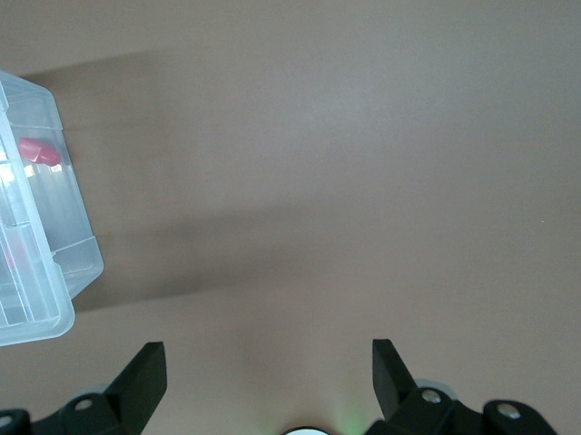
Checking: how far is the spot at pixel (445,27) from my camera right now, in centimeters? 55.3 centimeters
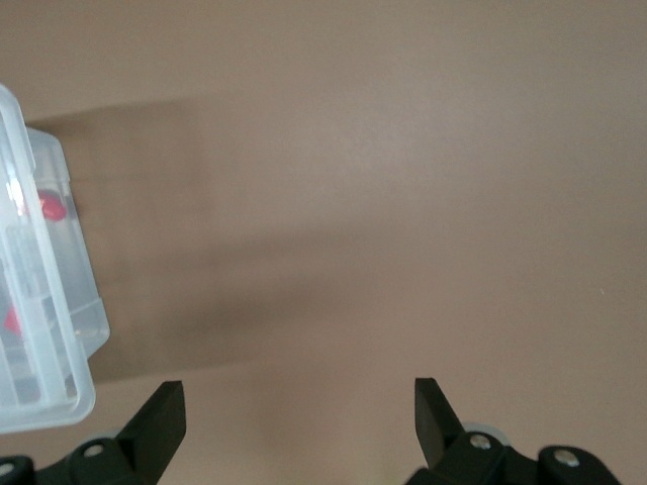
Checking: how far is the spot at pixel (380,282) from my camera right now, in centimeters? 61.0 centimeters
